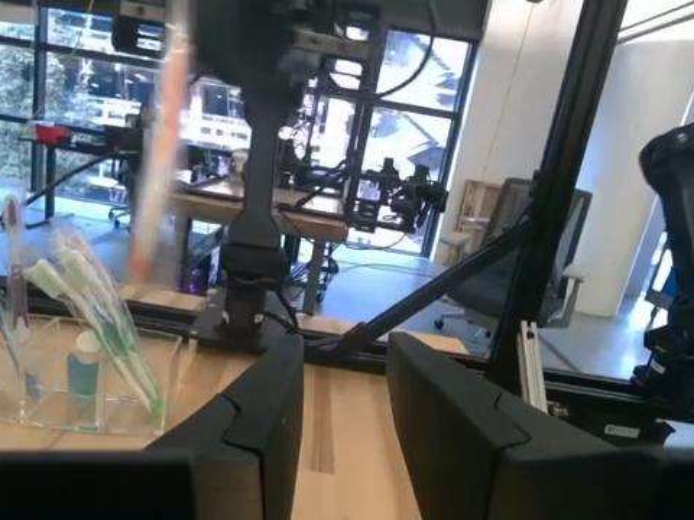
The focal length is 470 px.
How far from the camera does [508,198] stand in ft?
9.12

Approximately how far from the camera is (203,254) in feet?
8.13

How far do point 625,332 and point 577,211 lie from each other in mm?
1962

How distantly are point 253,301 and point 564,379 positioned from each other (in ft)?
1.49

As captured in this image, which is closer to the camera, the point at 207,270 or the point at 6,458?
the point at 6,458

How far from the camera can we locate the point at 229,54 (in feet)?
0.94

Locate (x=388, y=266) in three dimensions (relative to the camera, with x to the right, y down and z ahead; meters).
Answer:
(0.356, 0.058, 4.230)

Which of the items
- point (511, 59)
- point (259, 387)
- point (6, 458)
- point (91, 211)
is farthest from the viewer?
point (91, 211)

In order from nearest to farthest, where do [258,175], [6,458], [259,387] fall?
[6,458] < [259,387] < [258,175]

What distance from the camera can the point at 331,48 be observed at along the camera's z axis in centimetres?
29.9

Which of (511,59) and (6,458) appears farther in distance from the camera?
(511,59)

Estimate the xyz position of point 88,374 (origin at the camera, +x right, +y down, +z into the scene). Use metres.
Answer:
(-0.231, 0.103, 0.398)

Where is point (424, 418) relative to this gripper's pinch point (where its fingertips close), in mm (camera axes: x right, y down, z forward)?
(13, 8, -27)

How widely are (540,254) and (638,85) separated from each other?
13.250 feet

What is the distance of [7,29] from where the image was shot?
3.96 meters

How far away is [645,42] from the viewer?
12.487 feet

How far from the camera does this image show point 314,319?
0.77 m

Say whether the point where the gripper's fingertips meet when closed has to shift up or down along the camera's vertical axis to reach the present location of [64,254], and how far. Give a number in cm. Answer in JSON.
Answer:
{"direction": "up", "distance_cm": 2.4}

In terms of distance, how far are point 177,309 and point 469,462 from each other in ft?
2.17

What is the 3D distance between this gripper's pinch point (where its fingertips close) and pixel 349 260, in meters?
4.03

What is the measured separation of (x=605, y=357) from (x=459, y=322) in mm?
1013

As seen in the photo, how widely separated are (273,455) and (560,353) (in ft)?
11.53

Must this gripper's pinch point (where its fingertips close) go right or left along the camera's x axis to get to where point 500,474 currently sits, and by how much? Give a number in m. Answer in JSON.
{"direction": "right", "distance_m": 0.018}

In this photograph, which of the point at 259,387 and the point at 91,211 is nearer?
the point at 259,387

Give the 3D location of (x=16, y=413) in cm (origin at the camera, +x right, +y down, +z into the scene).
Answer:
(-29.8, 13.9, 39.3)

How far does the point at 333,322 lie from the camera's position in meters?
0.77

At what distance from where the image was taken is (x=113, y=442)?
1.296 feet
